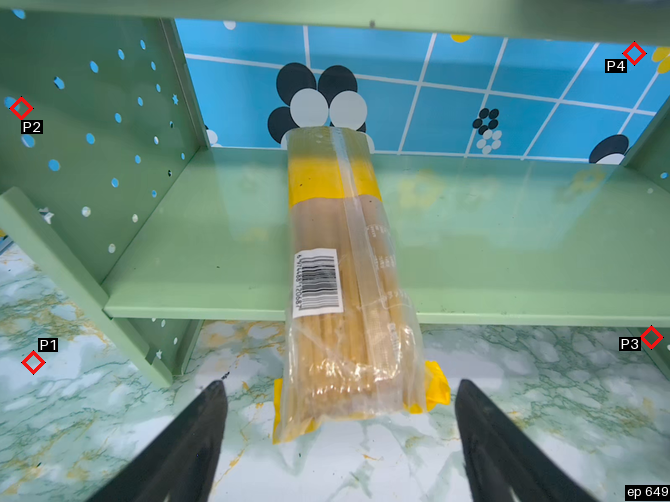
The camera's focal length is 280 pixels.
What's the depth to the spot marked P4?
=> I'd estimate 34.5 cm.
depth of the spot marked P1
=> I'd say 28.0 cm.
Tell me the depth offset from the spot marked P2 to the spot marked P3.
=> The gap is 17.2 cm.
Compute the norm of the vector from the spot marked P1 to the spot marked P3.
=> Around 63.0 cm.
